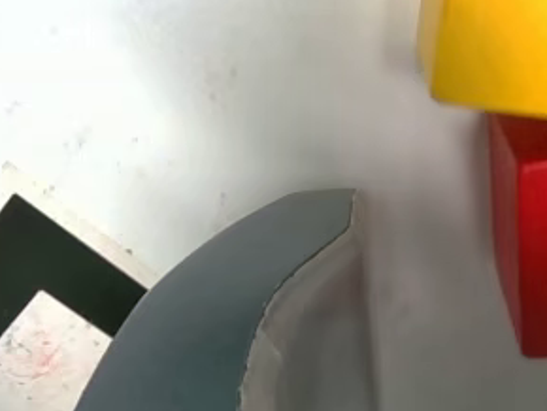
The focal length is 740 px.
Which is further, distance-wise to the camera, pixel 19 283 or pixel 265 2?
pixel 19 283

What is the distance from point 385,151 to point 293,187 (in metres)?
0.022

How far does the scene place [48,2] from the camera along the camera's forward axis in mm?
159

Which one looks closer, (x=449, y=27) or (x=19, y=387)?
(x=449, y=27)

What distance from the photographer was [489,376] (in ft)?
0.600

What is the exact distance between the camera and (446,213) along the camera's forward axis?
16.6 centimetres

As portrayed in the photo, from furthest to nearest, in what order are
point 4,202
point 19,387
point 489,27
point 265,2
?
point 19,387
point 4,202
point 265,2
point 489,27

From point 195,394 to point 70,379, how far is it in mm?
128

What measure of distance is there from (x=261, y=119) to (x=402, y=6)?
3.8 centimetres

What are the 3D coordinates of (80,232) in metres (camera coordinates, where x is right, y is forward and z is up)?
(-0.045, 0.180, -0.007)

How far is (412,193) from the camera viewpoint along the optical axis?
0.165 m

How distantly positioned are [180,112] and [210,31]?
0.062 feet

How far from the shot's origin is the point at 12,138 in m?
0.172

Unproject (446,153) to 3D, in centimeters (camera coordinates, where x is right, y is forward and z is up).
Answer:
(3.8, 16.1, 1.1)

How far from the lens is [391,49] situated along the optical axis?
15.3 cm

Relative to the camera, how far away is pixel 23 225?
18.0cm

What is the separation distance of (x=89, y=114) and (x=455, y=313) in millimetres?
97

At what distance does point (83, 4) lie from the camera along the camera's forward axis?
0.158m

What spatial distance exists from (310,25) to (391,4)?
1.7cm

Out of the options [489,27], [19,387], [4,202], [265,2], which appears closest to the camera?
[489,27]

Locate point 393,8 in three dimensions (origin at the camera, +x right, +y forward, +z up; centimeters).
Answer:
(2.4, 15.0, 4.0)

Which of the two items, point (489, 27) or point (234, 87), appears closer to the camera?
point (489, 27)

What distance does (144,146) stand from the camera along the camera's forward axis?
16.9 centimetres
